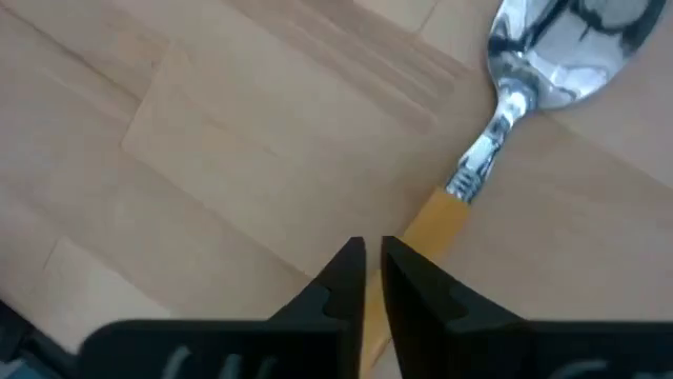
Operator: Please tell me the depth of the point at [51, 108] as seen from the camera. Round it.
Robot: About 0.14 m.
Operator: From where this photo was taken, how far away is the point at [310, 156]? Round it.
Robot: About 0.13 m.
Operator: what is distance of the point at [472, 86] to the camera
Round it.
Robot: About 0.12 m.
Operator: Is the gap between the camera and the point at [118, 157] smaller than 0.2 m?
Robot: Yes.
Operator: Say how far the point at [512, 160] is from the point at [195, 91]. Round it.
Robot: About 0.13 m.
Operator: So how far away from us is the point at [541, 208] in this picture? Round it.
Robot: About 0.12 m.
